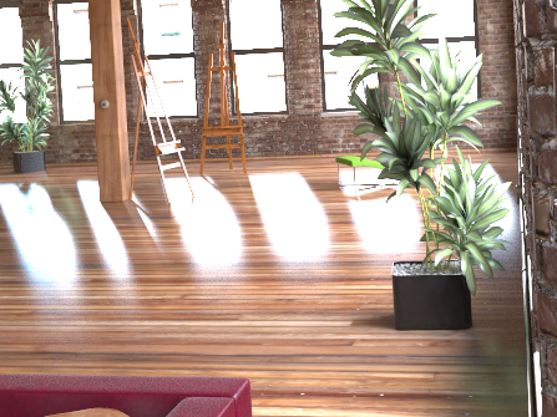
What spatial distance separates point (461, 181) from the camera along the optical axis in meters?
6.46

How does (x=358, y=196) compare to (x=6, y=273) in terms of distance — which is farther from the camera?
(x=358, y=196)

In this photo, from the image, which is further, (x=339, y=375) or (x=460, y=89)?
(x=460, y=89)

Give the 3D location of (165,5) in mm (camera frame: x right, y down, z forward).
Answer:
(-1827, -3267, 17527)

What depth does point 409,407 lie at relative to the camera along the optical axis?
4.91 m

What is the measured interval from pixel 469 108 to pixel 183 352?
2.00 meters

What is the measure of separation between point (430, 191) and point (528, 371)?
6.43 feet

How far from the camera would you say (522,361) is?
5.52 metres

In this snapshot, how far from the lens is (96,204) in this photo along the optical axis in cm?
1264

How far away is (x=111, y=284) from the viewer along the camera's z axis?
7.95 meters

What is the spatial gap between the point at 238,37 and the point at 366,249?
914cm

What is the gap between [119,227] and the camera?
1077 centimetres

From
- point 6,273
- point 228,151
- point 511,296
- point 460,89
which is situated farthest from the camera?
point 228,151

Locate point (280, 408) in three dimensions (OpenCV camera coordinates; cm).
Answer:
(1, 88, 497)

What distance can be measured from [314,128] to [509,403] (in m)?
12.4

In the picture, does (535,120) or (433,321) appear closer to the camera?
(535,120)

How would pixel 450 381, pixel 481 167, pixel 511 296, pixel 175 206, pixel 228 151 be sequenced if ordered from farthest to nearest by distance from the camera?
pixel 228 151 → pixel 175 206 → pixel 511 296 → pixel 481 167 → pixel 450 381

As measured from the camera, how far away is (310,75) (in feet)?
55.8

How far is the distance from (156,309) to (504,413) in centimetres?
288

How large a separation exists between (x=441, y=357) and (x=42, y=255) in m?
4.63

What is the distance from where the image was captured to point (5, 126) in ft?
56.9

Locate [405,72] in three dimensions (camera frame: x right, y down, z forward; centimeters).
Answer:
(68, -73, 591)

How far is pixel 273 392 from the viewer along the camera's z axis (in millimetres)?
5209
